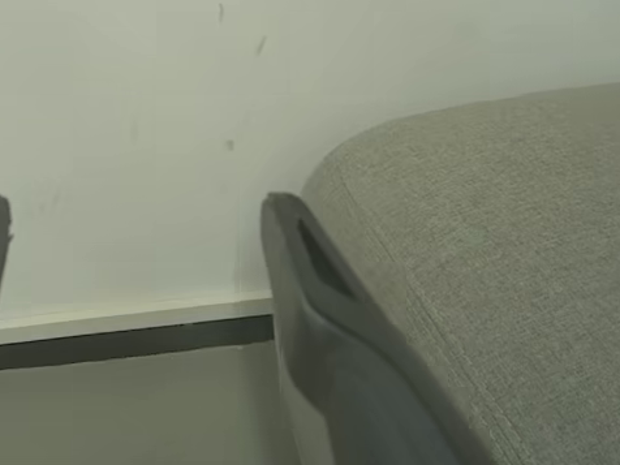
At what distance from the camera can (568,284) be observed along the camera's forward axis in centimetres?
30.2

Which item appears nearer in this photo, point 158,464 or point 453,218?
point 453,218

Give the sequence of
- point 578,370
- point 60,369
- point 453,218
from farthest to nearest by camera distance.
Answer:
point 60,369 > point 453,218 > point 578,370

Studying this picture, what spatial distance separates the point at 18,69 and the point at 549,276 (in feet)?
1.376

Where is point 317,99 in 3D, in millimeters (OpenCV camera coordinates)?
(6, -119, 573)

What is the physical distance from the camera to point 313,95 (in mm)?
570

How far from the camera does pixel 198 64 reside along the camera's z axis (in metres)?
0.527

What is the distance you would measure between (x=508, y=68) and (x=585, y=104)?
17.7 cm

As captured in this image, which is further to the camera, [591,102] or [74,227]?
[74,227]

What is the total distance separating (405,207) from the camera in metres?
0.373

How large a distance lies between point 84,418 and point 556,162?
1.601 ft

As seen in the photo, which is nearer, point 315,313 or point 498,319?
point 315,313

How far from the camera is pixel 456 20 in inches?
22.24

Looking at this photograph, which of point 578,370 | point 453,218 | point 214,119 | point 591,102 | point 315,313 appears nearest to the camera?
point 315,313

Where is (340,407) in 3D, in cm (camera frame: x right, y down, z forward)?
(0.3, 2.1, 8.0)

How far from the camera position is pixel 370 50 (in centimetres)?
56.1

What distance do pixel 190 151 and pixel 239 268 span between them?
143 millimetres

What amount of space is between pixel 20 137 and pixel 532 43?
1.502 feet

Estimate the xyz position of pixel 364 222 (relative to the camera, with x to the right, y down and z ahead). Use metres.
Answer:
(0.030, -0.007, 0.385)

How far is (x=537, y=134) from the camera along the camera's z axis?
40.6cm

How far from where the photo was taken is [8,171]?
21.02 inches

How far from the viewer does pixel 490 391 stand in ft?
0.917

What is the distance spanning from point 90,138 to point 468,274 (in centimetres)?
35.8
